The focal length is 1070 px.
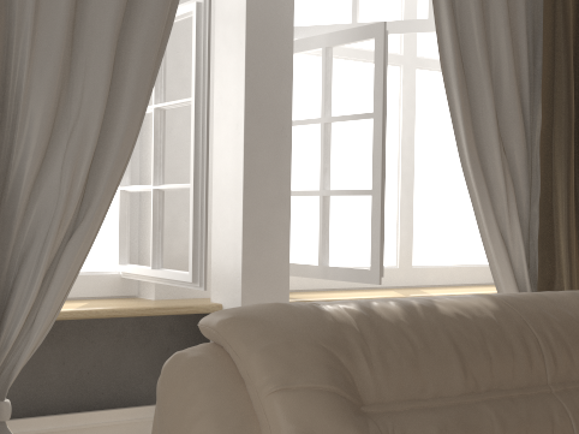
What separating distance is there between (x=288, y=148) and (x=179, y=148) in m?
0.43

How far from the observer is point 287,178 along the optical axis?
374 cm

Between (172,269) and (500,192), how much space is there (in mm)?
1220

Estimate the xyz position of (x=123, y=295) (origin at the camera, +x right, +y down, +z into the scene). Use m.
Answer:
(-0.61, 0.29, 3.90)

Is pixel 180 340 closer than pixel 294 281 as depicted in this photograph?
Yes

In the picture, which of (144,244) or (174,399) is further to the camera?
(144,244)

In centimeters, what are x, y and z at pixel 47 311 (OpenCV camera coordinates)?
(-64, 25, 284)

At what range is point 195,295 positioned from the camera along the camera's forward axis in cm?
395

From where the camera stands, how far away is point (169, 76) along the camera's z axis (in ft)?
12.7

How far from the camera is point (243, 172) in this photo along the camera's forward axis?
143 inches

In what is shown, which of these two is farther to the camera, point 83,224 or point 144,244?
point 144,244

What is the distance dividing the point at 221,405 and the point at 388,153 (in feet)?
8.13

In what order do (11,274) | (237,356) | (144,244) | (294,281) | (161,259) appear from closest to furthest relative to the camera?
(237,356)
(11,274)
(161,259)
(144,244)
(294,281)

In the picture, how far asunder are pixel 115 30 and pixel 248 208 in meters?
0.92

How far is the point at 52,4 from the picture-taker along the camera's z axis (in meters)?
2.85

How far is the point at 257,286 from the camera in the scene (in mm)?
3669

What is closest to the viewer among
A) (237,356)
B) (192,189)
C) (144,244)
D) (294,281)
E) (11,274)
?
(237,356)

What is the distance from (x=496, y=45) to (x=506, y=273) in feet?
2.71

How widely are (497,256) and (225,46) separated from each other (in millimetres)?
1234

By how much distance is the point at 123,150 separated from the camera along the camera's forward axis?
9.76 feet

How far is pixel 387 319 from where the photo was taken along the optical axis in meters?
2.68

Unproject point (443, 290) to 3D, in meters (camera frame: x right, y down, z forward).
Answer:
(0.67, 0.32, 4.59)

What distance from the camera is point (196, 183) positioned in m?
3.31
